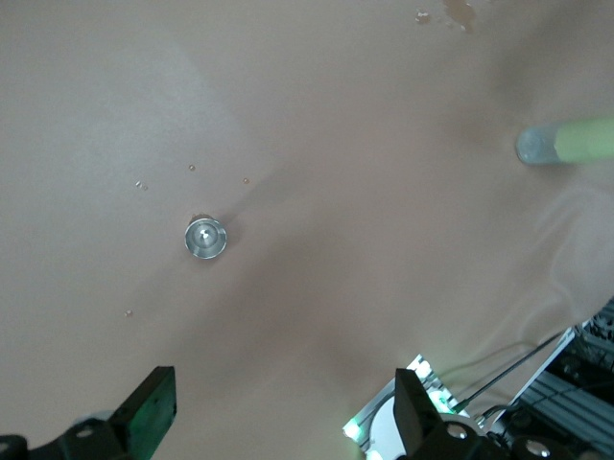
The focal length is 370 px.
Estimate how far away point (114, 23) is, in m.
0.480
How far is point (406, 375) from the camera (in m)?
0.140
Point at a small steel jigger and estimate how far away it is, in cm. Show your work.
Position in the image: (206, 238)
Edges: (185, 238), (226, 238)
Apparent size = 226 - 185 = 41 px
Real size ≈ 4.8 cm
Depth = focal length × real size / apparent size = 370 × 4.8 / 41 = 43.3 cm
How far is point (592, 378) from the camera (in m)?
1.390
